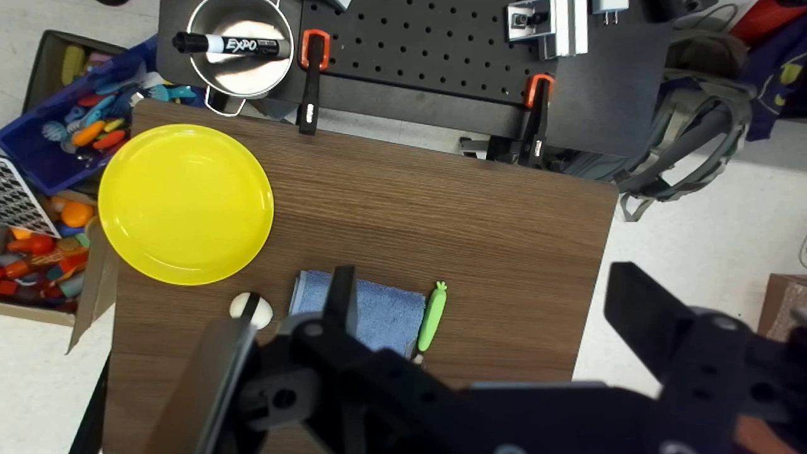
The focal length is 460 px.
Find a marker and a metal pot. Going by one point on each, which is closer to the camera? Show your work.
Marker: pixel (191, 43), depth ≈ 46.9 cm
Metal pot: pixel (242, 76), depth ≈ 52.6 cm
Comparison: 46.9 < 52.6
Closer: marker
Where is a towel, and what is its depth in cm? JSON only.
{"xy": [391, 306], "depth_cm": 58.5}
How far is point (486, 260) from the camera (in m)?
0.630
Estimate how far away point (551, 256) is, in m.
0.647
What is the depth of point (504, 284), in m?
0.641
